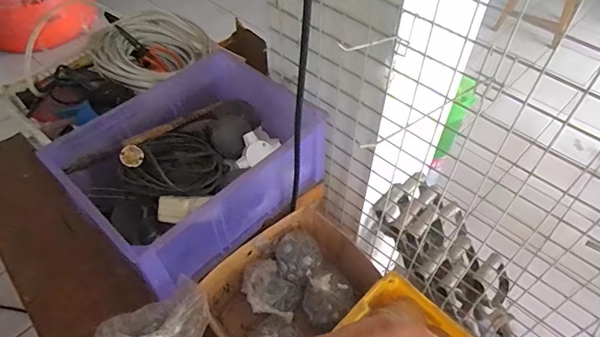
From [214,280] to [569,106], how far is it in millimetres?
2309

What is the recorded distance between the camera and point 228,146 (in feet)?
2.94

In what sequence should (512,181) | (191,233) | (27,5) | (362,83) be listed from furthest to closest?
(27,5)
(512,181)
(362,83)
(191,233)

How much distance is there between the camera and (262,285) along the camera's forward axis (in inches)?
31.50

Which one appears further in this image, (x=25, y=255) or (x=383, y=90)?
(x=25, y=255)

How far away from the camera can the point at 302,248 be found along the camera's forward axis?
850 mm

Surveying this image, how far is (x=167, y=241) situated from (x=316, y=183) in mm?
368

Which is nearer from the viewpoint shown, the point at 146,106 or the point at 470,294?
the point at 146,106

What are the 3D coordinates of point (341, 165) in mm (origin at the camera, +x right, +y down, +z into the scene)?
(90, -5, 929)

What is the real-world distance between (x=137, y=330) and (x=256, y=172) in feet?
1.02

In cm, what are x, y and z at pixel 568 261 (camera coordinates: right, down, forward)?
(115.4, 40.3, 181.9)

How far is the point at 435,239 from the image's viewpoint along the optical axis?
105.1cm

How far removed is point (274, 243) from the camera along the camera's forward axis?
0.86m

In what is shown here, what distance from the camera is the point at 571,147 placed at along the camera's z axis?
2.08 meters

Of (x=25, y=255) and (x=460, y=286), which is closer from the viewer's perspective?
(x=25, y=255)

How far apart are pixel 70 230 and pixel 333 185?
1.879ft

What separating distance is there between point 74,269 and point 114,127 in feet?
0.89

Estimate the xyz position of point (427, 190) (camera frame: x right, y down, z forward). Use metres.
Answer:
(0.334, 0.057, 1.107)

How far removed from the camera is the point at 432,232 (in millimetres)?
1054

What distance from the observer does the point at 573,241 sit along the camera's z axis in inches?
72.77

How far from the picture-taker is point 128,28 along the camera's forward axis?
3.237 ft

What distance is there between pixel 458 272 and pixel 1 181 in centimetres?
109.7

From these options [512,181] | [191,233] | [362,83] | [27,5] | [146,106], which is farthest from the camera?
[27,5]
